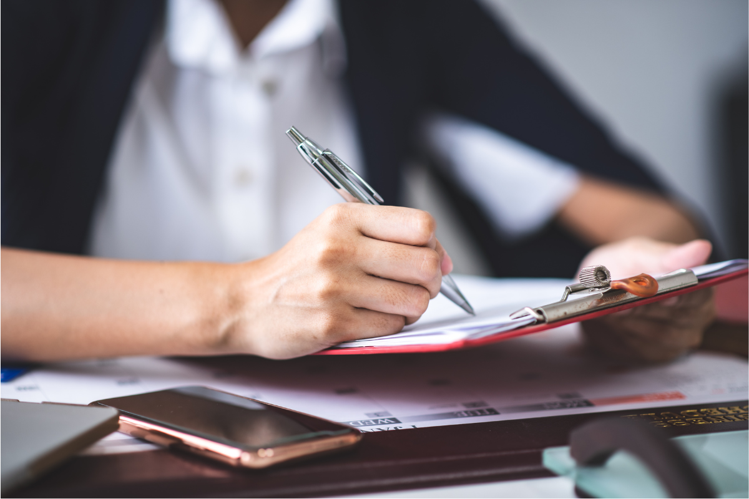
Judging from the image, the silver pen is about 6 inches long.
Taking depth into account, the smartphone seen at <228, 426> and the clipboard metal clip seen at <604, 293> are 8 inches apart.
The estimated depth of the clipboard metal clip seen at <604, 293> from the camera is 14 inches.
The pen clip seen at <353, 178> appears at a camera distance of 16 inches.
